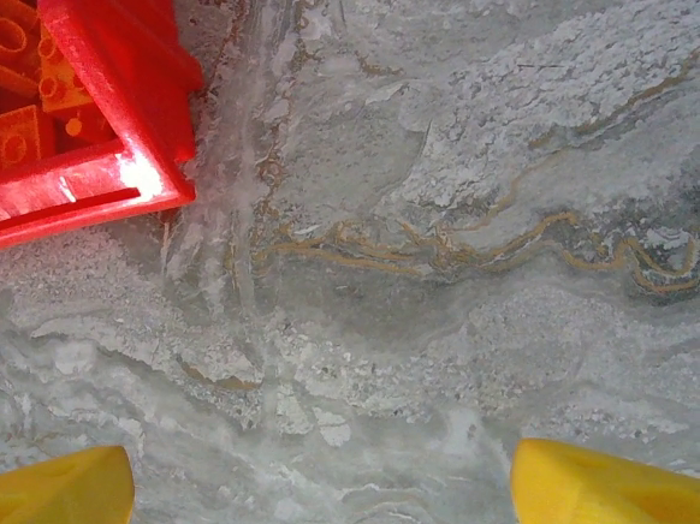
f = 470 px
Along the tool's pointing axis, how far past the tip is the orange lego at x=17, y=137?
about 5.6 inches
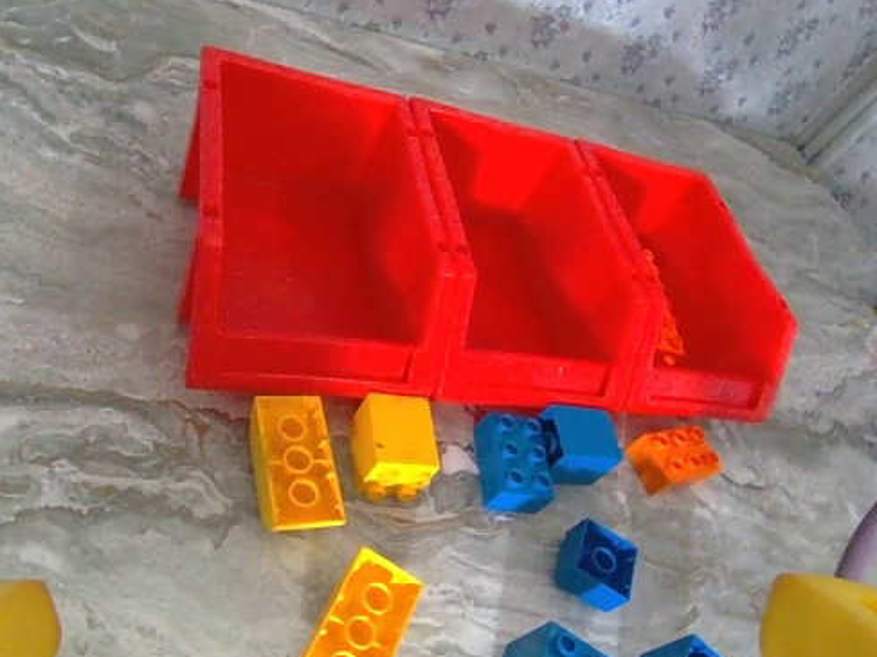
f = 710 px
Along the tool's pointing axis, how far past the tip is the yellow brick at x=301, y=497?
about 7.3 inches
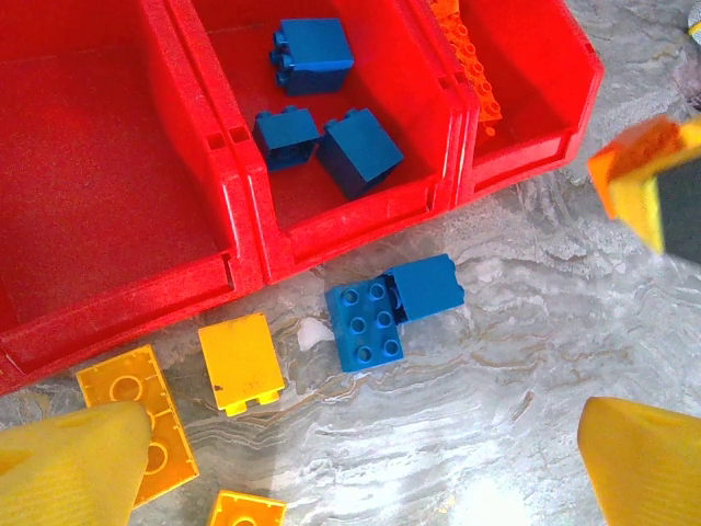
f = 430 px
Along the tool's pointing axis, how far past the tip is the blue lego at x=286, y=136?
about 6.8 inches
